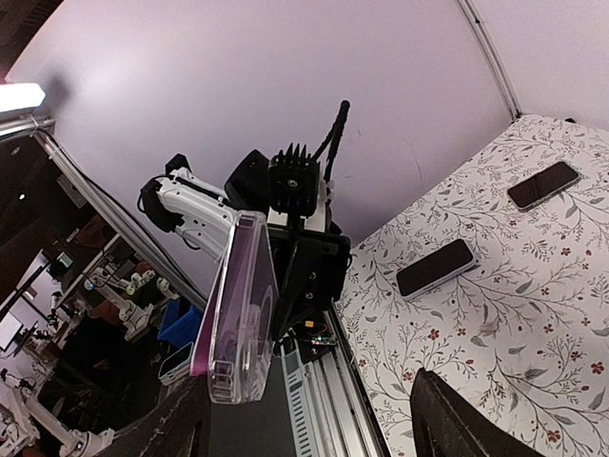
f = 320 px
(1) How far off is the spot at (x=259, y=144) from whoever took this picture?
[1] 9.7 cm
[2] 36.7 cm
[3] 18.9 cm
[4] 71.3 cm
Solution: [4] 71.3 cm
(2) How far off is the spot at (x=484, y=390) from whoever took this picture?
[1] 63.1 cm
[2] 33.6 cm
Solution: [2] 33.6 cm
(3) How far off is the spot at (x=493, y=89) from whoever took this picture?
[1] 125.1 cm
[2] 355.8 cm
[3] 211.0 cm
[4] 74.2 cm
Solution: [4] 74.2 cm
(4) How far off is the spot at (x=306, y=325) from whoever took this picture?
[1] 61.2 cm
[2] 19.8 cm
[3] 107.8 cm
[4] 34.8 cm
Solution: [1] 61.2 cm
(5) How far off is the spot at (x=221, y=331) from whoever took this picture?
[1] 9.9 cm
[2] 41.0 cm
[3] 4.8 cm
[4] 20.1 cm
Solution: [1] 9.9 cm
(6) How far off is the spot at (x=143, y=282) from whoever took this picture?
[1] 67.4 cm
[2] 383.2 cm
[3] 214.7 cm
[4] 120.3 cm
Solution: [4] 120.3 cm
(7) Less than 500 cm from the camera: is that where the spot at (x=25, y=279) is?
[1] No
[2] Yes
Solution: [2] Yes
